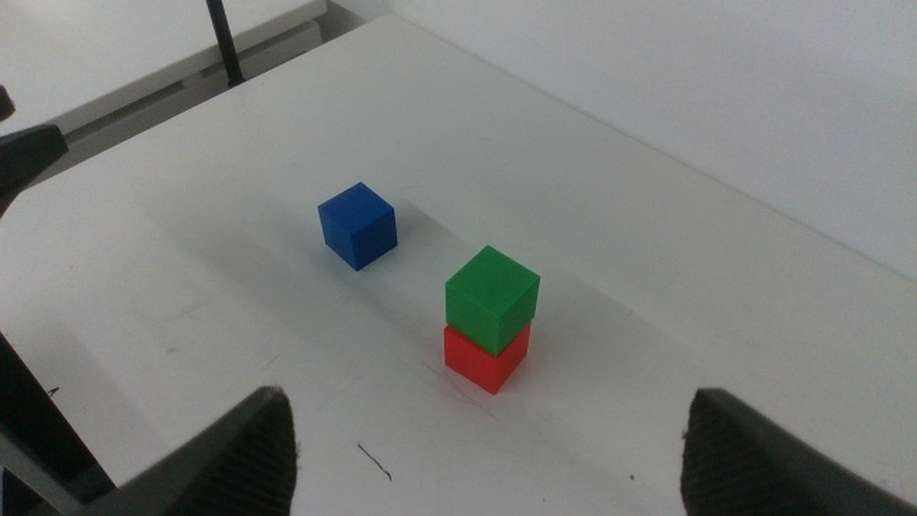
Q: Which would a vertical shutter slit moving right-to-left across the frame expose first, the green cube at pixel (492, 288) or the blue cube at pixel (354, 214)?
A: The green cube.
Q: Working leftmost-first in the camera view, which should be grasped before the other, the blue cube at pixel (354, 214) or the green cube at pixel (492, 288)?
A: The blue cube.
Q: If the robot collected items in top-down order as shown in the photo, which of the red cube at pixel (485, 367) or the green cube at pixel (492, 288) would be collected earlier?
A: The green cube.
